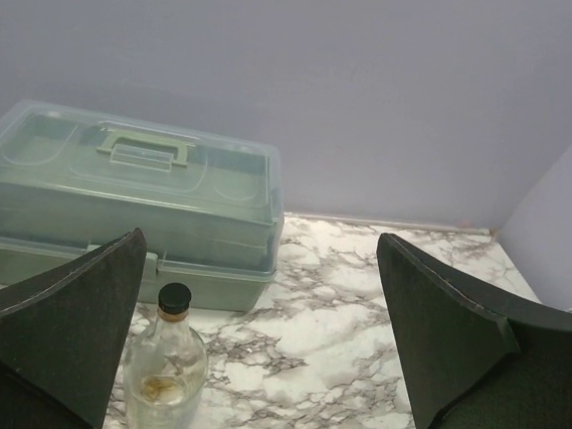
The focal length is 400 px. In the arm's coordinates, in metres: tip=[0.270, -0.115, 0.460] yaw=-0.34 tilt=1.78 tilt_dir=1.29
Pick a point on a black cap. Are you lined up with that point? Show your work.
Black cap: pixel (173, 302)
Spot straight below the gripper: below the image
Offset right in the image ≈ -0.038 m
Offset up in the image ≈ 0.104 m
Image right, in the arm's axes = (cos(yaw), sin(yaw)) = (cos(-0.34), sin(-0.34)) = (0.943, -0.333)
Image up, in the arm's axes = (-sin(yaw), cos(yaw)) = (0.333, 0.943)
Move = offset right × image right + offset up × image up = -0.038 × (0.943, -0.333) + 0.104 × (0.333, 0.943) = (-0.001, 0.111) m
Target = tip + move = (0.270, -0.115) + (-0.001, 0.111) = (0.269, -0.004) m
Distance to move = √((-0.001)² + 0.111²) = 0.111 m
Lined up (within 0.02 m)? 0.111 ≥ 0.02, so no
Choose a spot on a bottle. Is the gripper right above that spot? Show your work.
Bottle: pixel (167, 359)
Spot straight below the gripper: below the image
Offset right in the image ≈ -0.035 m
Offset up in the image ≈ 0.100 m
Image right, in the arm's axes = (cos(yaw), sin(yaw)) = (cos(-0.34), sin(-0.34)) = (0.943, -0.333)
Image up, in the arm's axes = (-sin(yaw), cos(yaw)) = (0.333, 0.943)
Move = offset right × image right + offset up × image up = -0.035 × (0.943, -0.333) + 0.100 × (0.333, 0.943) = (0.000, 0.106) m
Target = tip + move = (0.270, -0.115) + (0.000, 0.106) = (0.270, -0.009) m
Distance to move = √(0.000² + 0.106²) = 0.106 m
Lined up (within 0.02 m)? 0.106 ≥ 0.02, so no
